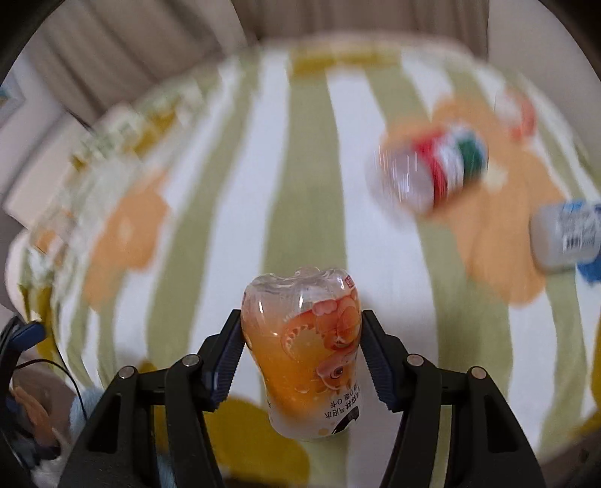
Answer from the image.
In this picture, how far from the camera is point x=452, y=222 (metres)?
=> Close to 0.172 metres.
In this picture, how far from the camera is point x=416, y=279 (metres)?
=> Close to 0.163 metres.
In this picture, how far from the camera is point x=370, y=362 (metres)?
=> Close to 0.087 metres.
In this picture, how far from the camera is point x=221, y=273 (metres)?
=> Close to 0.212 metres.
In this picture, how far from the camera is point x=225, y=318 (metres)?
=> Close to 0.191 metres.
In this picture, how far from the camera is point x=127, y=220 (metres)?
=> Close to 0.324 metres.
